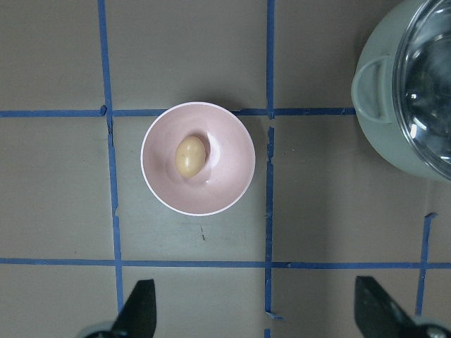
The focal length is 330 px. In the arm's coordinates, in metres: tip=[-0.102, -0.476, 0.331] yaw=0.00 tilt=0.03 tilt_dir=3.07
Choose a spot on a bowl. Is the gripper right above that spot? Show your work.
Bowl: pixel (225, 176)
Where the gripper would land: (244, 192)
Gap right in the image: about -0.025 m
Gap up in the image: about 0.015 m
Image right, in the arm's axes = (cos(yaw), sin(yaw)) = (cos(0.00), sin(0.00)) = (1.000, 0.000)
Image up, in the arm's axes = (-sin(yaw), cos(yaw)) = (0.000, 1.000)
Move = gap right * image right + gap up * image up = -0.025 * (1.000, 0.000) + 0.015 * (0.000, 1.000) = (-0.025, 0.015) m
Goal = tip + move = (-0.102, -0.476) + (-0.025, 0.015) = (-0.127, -0.461) m
Length of the move = sqrt((-0.025)^2 + 0.015^2) = 0.029 m
Lined up (within 0.02 m)? 0.029 >= 0.02, so no
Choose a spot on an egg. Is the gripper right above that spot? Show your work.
Egg: pixel (189, 155)
Where the gripper would land: (244, 192)
Gap right in the image: about -0.073 m
Gap up in the image: about 0.048 m
Image right, in the arm's axes = (cos(yaw), sin(yaw)) = (cos(0.00), sin(0.00)) = (1.000, 0.000)
Image up, in the arm's axes = (-sin(yaw), cos(yaw)) = (0.000, 1.000)
Move = gap right * image right + gap up * image up = -0.073 * (1.000, 0.000) + 0.048 * (0.000, 1.000) = (-0.073, 0.048) m
Goal = tip + move = (-0.102, -0.476) + (-0.073, 0.048) = (-0.175, -0.428) m
Length of the move = sqrt((-0.073)^2 + 0.048^2) = 0.087 m
Lined up (within 0.02 m)? 0.087 >= 0.02, so no
